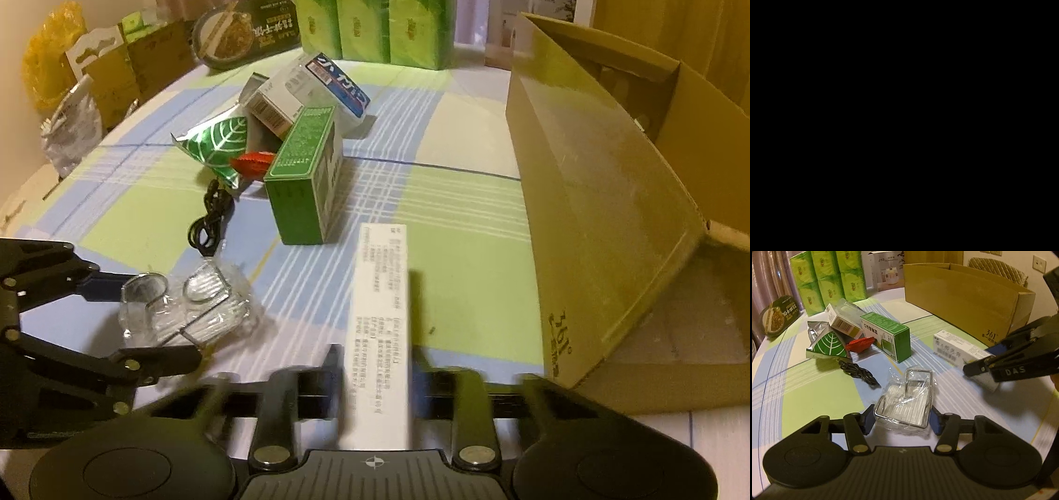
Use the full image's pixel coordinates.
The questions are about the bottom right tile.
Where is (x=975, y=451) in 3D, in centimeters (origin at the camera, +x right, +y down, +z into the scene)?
(3.4, 3.6, 5.3)

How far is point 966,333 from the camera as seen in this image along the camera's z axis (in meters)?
0.29

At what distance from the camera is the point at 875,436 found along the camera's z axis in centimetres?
15.4

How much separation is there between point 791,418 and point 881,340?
7.95 inches

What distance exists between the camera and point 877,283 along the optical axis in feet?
1.69

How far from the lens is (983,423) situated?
3.11 inches

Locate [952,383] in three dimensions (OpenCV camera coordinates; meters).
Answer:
(0.072, 0.015, 0.200)

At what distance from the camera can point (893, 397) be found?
15.4cm

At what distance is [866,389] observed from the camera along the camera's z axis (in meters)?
0.20

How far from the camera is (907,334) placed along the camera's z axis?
0.21 m

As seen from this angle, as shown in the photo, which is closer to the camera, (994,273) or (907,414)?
(907,414)

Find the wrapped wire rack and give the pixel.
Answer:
(905, 398)

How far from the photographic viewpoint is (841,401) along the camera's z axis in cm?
19.0

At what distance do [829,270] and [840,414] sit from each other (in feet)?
1.55

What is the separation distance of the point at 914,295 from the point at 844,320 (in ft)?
0.77

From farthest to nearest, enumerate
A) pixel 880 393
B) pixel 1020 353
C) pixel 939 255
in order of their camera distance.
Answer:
pixel 939 255, pixel 880 393, pixel 1020 353

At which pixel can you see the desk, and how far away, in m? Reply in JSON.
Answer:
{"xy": [809, 385], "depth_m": 0.214}

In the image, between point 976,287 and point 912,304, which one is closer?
point 976,287

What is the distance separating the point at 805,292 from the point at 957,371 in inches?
21.43
